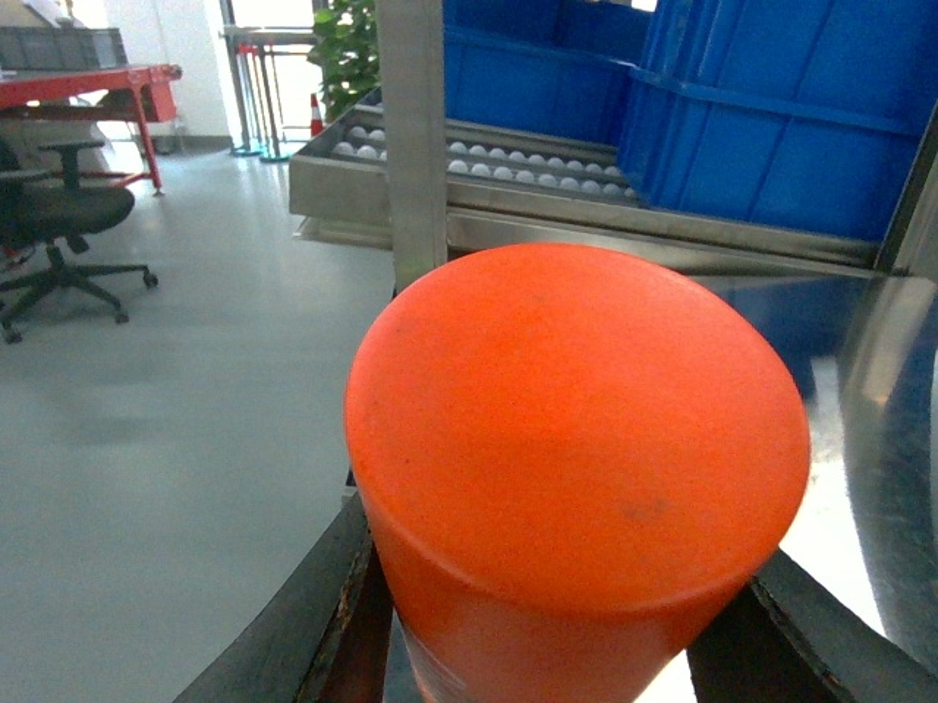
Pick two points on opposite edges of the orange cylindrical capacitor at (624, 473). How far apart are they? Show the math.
Actual span ≈ 4.9 cm
Edge pixels: (353, 473), (808, 473)
Span in the image = 808 - 353 = 455 px
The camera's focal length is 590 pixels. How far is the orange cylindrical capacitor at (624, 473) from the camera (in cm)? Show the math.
Depth = focal length · actual span / span in the image = 590 · 4.9 / 455 = 6.4 cm
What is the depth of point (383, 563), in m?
0.074
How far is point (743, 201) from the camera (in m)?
0.795
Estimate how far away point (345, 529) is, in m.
0.081
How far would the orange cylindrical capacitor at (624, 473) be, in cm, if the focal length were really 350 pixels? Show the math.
Depth = focal length · actual span / span in the image = 350 · 4.9 / 455 = 3.8 cm
